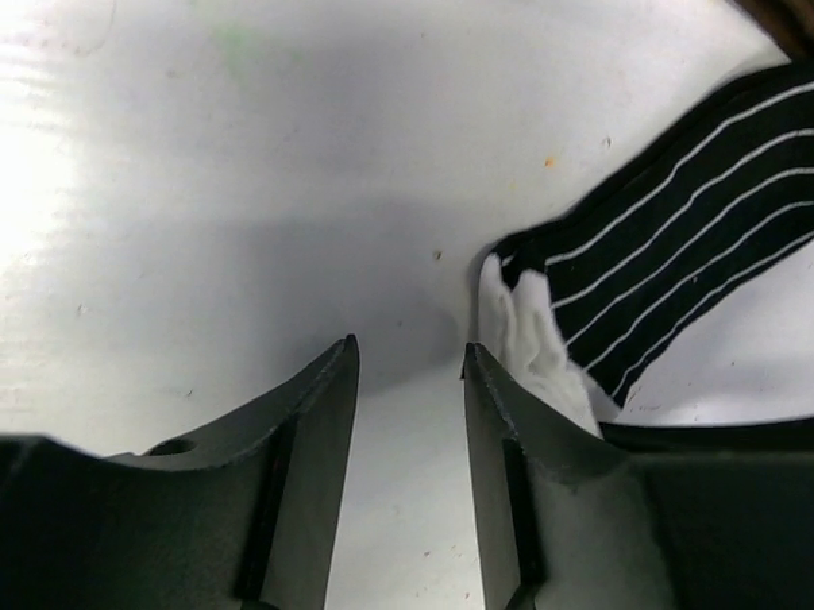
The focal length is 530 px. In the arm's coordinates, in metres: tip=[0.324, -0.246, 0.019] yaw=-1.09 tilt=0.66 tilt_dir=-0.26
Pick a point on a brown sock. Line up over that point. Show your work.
Brown sock: at (807, 3)
Going straight down, the gripper lands at: (396, 338)
Offset right in the image ~ 0.126 m
Offset up in the image ~ 0.093 m
Image right, in the arm's axes = (cos(yaw), sin(yaw)) = (cos(-1.09), sin(-1.09)) = (0.462, -0.887)
Image up, in the arm's axes = (-sin(yaw), cos(yaw)) = (0.887, 0.462)
Move = offset right * image right + offset up * image up = 0.126 * (0.462, -0.887) + 0.093 * (0.887, 0.462) = (0.141, -0.069) m
New position = tip + move = (0.324, -0.246) + (0.141, -0.069) = (0.465, -0.315) m
Length of the move = sqrt(0.141**2 + (-0.069)**2) = 0.157 m
Lined up before moving (within 0.02 m)? 0.157 >= 0.02, so no
